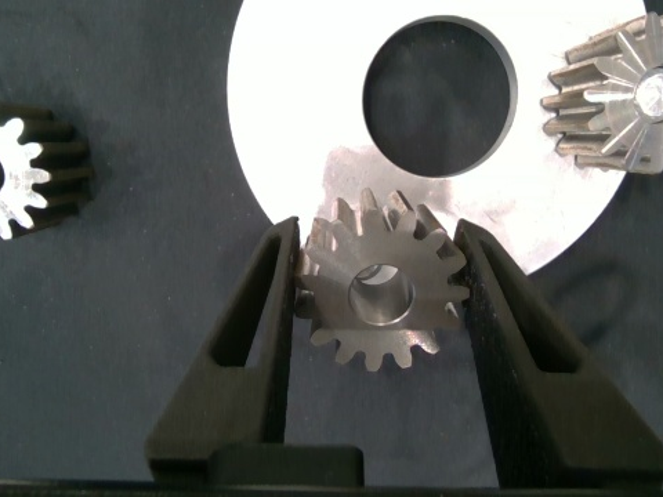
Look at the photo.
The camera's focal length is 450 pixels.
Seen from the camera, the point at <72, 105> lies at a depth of 15 centimetres.
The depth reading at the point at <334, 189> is 15 centimetres.
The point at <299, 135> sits 15 centimetres from the camera.
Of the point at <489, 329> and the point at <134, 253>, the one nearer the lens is the point at <489, 329>.
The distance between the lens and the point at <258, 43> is 14 centimetres.
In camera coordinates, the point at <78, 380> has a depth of 17 centimetres.
